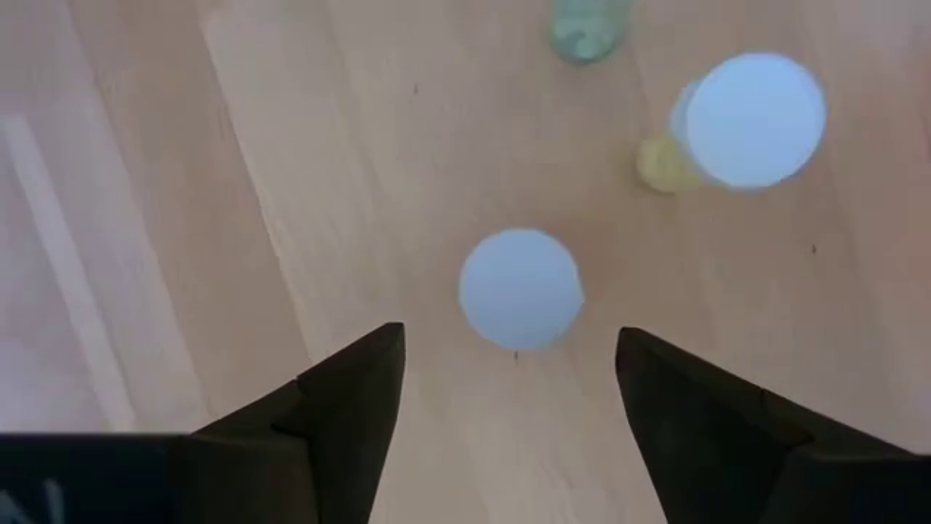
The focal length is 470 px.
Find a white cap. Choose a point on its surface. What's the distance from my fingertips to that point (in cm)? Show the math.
Where the fingertips would meet: pixel (513, 349), depth ~ 11.0 cm
White cap: pixel (521, 297), depth ~ 10.5 cm
Forward = object depth - fingertip depth = 10.5 - 11.0 = -0.5 cm
Right of the fingertips ~ 0.1 cm
Down from the fingertips ~ -1.2 cm
Total distance = sqrt(forward**2 + right**2 + down**2) = sqrt((-0.5)**2 + 0.1**2 + (-1.2)**2) = 1.3 cm
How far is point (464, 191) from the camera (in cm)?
16.5
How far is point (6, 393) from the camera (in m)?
0.197
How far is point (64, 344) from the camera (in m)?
0.191
